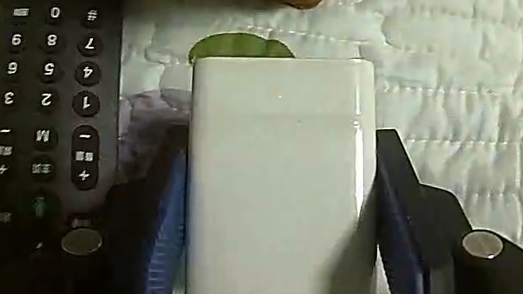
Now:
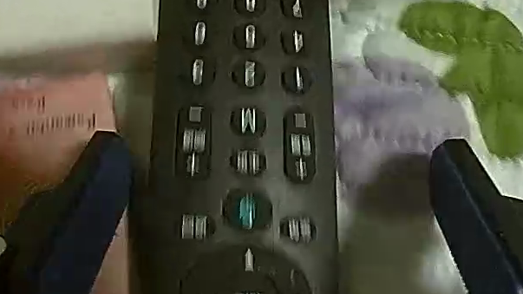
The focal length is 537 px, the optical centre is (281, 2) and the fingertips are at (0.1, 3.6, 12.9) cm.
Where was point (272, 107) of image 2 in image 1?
[63, 125]
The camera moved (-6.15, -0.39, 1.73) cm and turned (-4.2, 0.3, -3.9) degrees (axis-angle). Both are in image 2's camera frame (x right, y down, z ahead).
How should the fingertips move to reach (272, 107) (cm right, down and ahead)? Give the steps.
Match in image 1: (63, 125)
Lens distortion: too large to triangulate
Depth by eye ≈ 12.2 cm
Right of the camera = (x − centre x) × depth / focal length = (272 − 281) × 12.2 / 537 = -0.2 cm
Down from the camera = (y − centre y) × depth / focal length = (107 − 2) × 12.2 / 537 = 2.4 cm
From the fingertips = (right, down, depth) − fingertips = (-0.2, 2.4, 12.2) − (0.1, 3.6, 12.9) = (-0.3, -1.2, -0.7) cm
Would closing now pinch that exact spot? maybe
